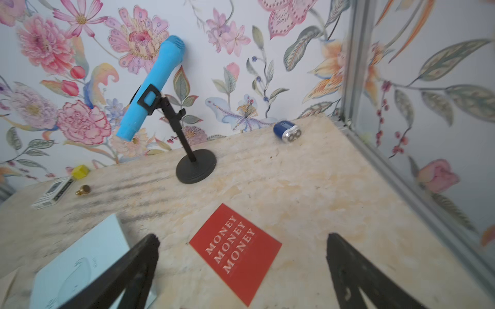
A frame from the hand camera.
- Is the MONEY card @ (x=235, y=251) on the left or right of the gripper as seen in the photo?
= left
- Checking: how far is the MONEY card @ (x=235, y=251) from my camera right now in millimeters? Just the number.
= 294
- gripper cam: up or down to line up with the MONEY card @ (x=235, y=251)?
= down
